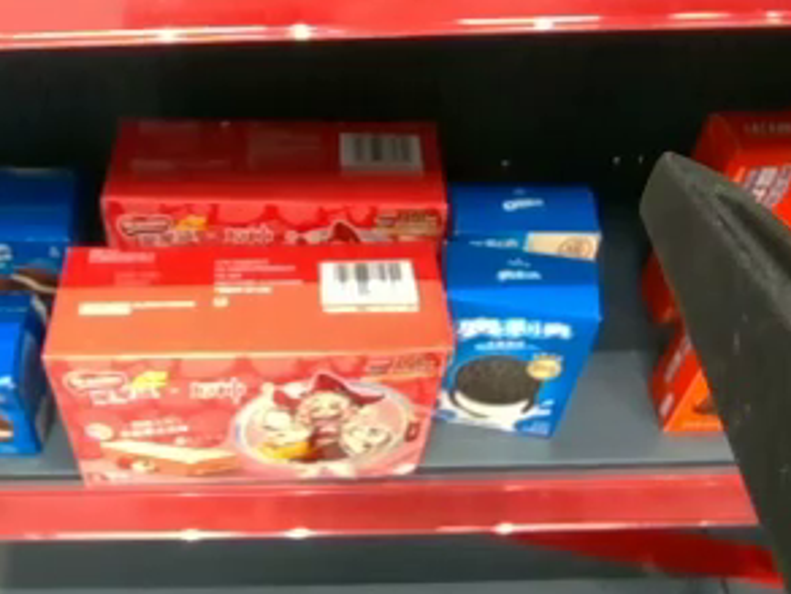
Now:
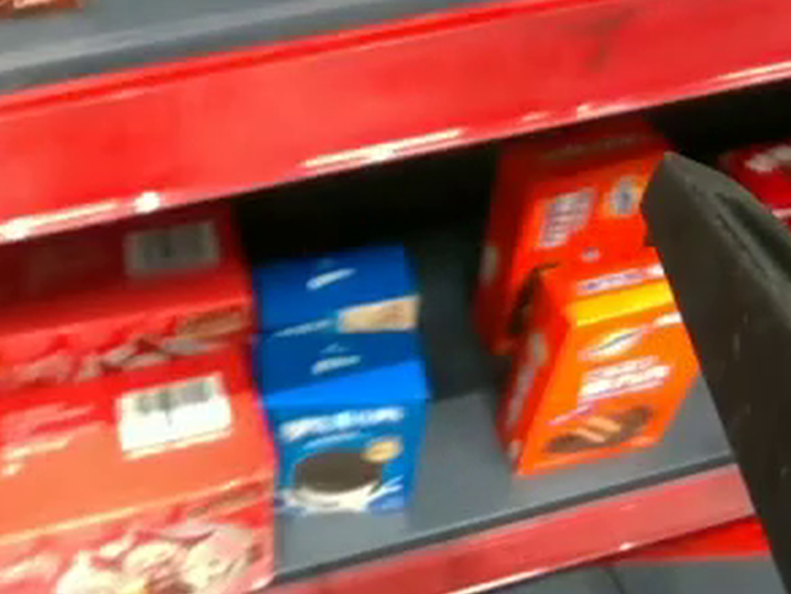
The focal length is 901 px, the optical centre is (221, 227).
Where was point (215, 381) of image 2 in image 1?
[408, 265]
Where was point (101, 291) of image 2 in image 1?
[312, 178]
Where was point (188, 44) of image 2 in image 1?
out of view
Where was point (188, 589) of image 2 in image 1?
[343, 453]
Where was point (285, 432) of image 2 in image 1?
[461, 328]
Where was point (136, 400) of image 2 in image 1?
[336, 267]
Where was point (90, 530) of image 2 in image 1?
[284, 364]
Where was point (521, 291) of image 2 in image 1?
hidden
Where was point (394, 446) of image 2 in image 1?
[555, 365]
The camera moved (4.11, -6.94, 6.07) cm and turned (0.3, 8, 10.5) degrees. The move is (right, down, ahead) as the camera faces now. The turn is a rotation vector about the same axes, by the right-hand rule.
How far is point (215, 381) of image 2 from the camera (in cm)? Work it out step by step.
In image 1: (408, 265)
Lens distortion: small
Corrected for the turn = (408, 265) rotated by (-0.3, -8, -10.5) degrees = (284, 246)
Parallax in y = 246 - 381 = -135 px
Pixels from centre = 246 - 227 = 19 px
Depth = (focal length * move down - pixels from centre * move ahead) / parallax = (901 * (-6.94) - 19 * 6.07) / (-135) = (-6252.94 - 115.33) / (-135) = -6368.27 / (-135) = 47.2 cm
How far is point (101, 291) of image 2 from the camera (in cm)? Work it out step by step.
In image 1: (312, 178)
Lens distortion: small
Corrected for the turn = (312, 178) rotated by (-0.3, -8, -10.5) degrees = (177, 179)
Parallax in y = 179 - 291 = -112 px
Pixels from centre = 179 - 227 = -48 px
Depth = (focal length * move down - pixels from centre * move ahead) / parallax = (901 * (-6.94) - (-48) * 6.07) / (-112) = (-6252.94 - (-291.36)) / (-112) = -5961.58 / (-112) = 53.2 cm
